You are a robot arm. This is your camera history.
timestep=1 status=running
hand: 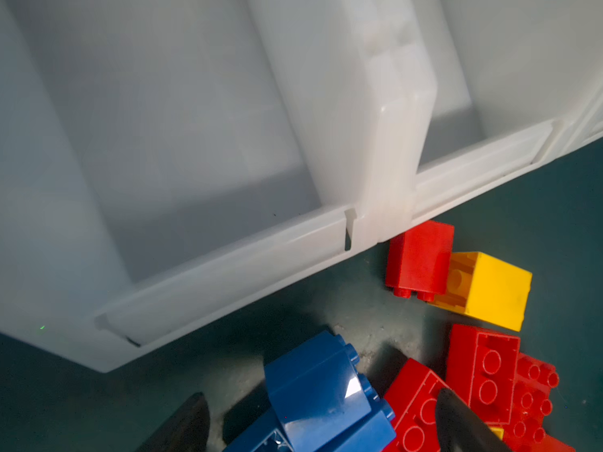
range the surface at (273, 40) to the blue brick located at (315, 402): 15.4 cm
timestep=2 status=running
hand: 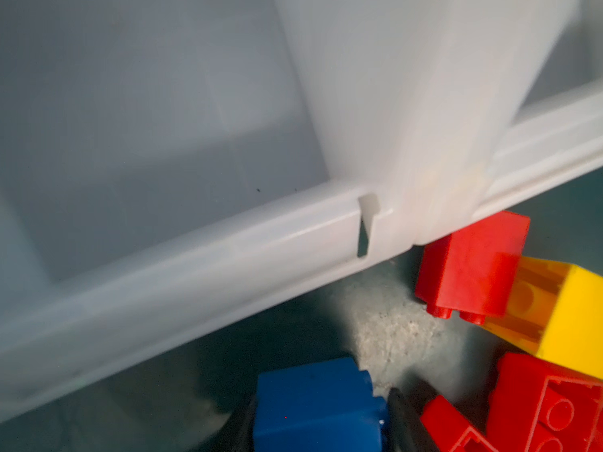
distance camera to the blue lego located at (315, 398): 8.5 cm
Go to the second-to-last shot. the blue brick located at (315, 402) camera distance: 11.8 cm
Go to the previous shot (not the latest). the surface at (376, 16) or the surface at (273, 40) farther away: The surface at (273, 40)
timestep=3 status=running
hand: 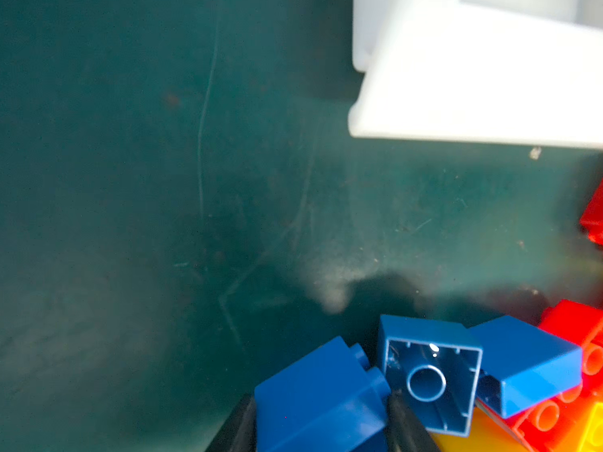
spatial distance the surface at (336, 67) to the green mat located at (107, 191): 8.3 cm
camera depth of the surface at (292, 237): 9.9 cm
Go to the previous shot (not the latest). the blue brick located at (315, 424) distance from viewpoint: 7.6 cm
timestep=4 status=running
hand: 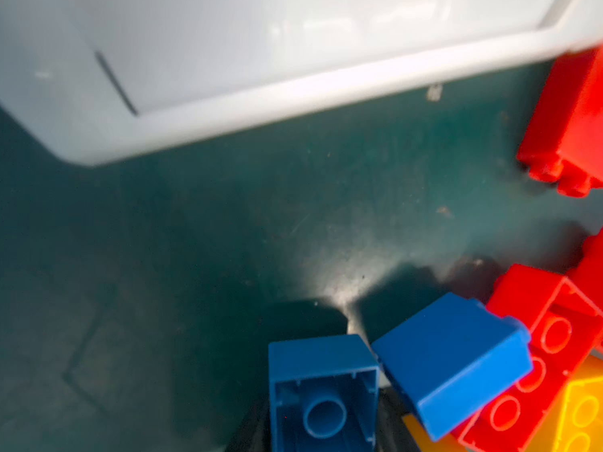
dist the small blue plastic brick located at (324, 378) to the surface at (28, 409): 9.0 cm
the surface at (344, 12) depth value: 4.6 cm
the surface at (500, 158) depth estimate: 9.8 cm
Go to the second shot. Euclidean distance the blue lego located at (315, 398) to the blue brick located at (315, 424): 1.0 cm
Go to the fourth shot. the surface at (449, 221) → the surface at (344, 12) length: 7.9 cm
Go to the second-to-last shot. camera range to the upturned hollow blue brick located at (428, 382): 9.5 cm
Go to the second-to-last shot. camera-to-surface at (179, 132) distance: 8.9 cm
